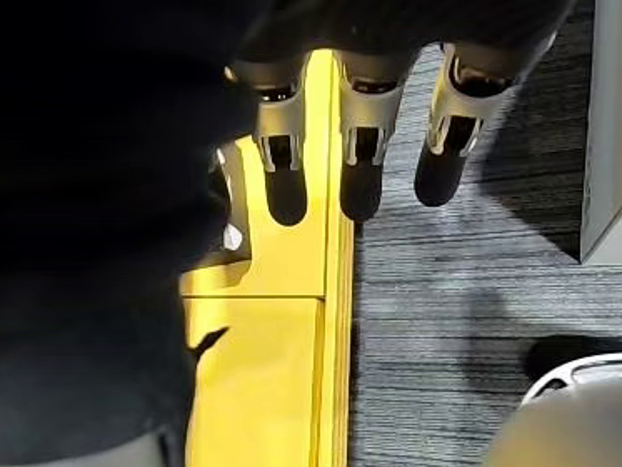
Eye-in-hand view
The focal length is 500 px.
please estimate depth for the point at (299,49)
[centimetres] 8.8 centimetres.
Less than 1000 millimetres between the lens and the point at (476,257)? Yes.
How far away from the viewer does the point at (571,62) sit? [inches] 22.5 inches.
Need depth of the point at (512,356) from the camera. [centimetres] 53.7 centimetres.
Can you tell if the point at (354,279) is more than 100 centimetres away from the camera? No.
